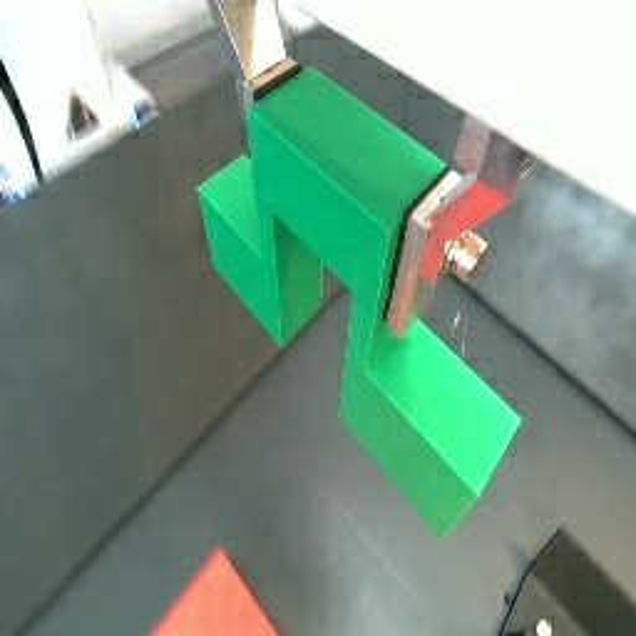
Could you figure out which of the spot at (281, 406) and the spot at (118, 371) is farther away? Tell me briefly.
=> It's the spot at (281, 406).
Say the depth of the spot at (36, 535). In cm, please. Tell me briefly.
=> Roughly 29.5 centimetres from the viewpoint.
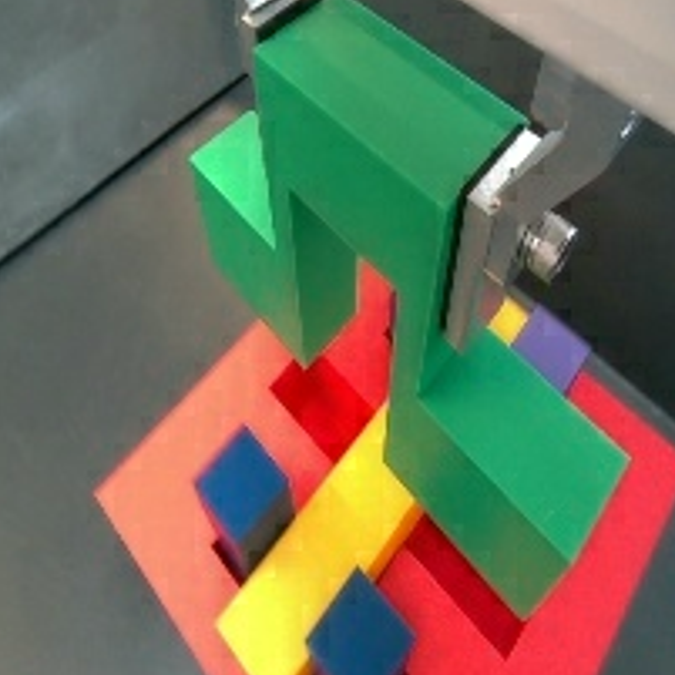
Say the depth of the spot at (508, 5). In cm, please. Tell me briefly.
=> Roughly 7.3 centimetres from the viewpoint.
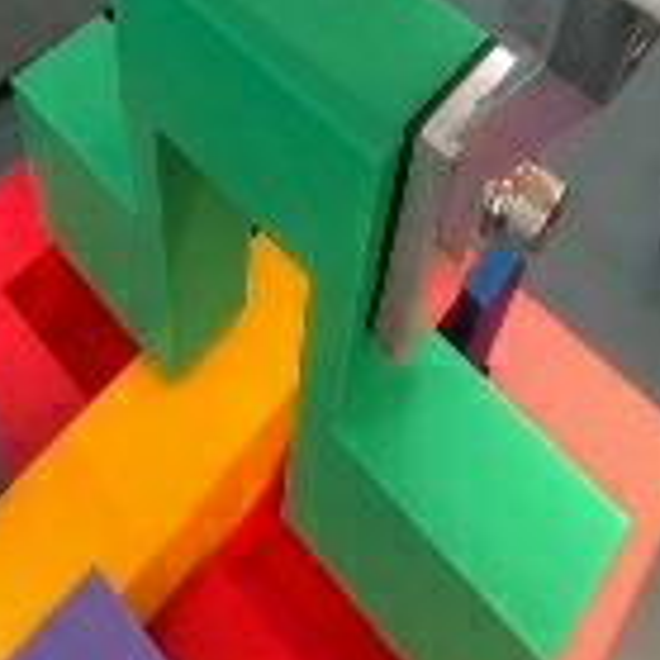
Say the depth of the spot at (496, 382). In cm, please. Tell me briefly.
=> Roughly 25.6 centimetres from the viewpoint.
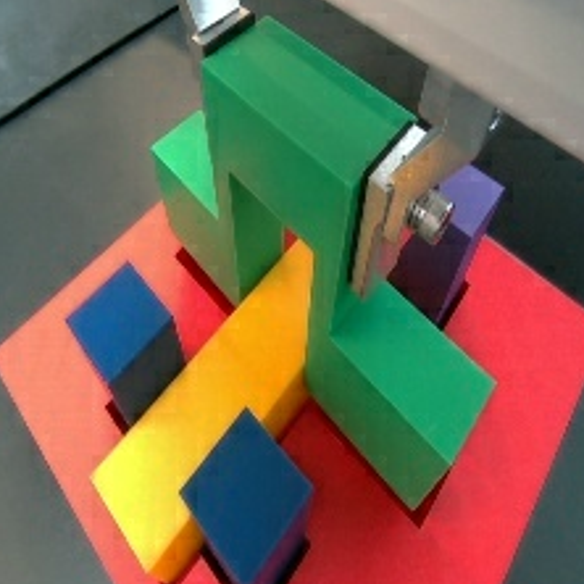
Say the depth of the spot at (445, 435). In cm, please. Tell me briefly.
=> Roughly 13.4 centimetres from the viewpoint.
